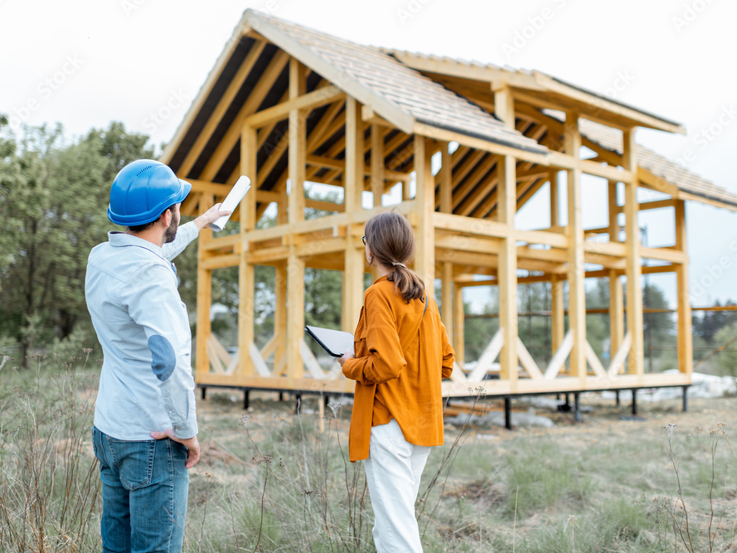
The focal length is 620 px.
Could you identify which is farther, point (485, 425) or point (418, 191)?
point (485, 425)

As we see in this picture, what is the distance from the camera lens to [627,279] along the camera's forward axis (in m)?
11.3

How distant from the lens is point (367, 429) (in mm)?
2590

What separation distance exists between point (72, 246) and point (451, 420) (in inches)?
554

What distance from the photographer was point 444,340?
3.03 m

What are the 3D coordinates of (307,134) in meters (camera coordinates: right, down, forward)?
(-1.20, -2.80, 12.14)

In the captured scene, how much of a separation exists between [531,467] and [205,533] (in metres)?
3.23

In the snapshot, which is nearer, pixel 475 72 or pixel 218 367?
pixel 475 72

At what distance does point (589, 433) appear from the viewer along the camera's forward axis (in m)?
9.50

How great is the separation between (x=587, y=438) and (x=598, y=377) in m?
2.08

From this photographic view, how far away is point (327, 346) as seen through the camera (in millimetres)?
2607

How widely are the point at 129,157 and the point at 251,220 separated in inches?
577

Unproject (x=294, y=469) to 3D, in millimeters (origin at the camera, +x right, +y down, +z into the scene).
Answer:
(-569, 1489, 4738)

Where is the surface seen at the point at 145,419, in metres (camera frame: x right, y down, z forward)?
(-0.74, 0.47, 2.04)

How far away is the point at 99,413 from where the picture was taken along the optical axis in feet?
6.96

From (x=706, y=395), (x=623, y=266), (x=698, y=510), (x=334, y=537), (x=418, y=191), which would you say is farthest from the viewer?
(x=706, y=395)

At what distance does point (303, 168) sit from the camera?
10.3 meters

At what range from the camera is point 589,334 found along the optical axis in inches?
1438

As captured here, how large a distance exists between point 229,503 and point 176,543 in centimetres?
232

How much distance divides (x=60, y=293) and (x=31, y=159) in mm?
4859

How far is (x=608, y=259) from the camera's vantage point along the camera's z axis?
463 inches

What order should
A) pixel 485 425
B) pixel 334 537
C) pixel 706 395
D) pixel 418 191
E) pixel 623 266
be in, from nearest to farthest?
pixel 334 537
pixel 418 191
pixel 485 425
pixel 623 266
pixel 706 395
